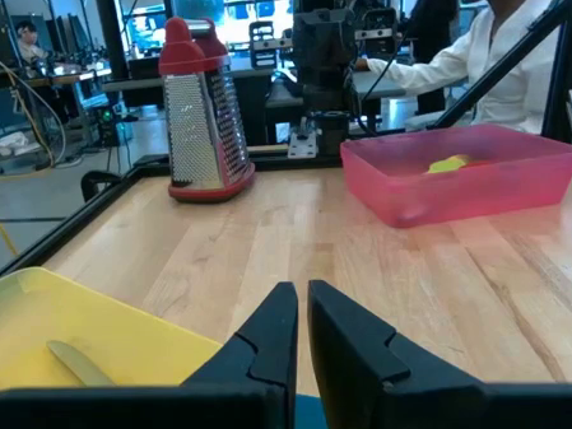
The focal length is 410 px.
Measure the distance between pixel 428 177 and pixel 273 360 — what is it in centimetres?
44.9

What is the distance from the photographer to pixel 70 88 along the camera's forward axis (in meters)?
4.90

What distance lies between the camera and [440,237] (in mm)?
481

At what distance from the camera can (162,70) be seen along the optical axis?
1.837ft

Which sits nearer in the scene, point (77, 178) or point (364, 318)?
point (364, 318)

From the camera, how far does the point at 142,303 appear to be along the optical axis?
0.40 meters

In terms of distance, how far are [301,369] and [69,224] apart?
1.339ft

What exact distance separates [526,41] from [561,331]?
503 millimetres

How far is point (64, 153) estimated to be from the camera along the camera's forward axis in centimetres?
454.6

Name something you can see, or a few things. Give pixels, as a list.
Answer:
- white sleeve (423, 75)

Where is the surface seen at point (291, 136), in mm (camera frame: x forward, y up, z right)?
(855, 159, 9)

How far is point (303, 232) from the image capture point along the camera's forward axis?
0.51 m

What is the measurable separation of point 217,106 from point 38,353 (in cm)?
39.1

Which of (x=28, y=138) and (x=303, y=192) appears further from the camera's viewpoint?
(x=28, y=138)

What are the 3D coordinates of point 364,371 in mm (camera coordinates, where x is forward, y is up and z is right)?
(65, -24, 12)

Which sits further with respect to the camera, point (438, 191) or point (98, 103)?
point (98, 103)

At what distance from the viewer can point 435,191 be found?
48.8cm

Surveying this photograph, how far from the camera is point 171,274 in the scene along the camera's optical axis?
1.454 feet
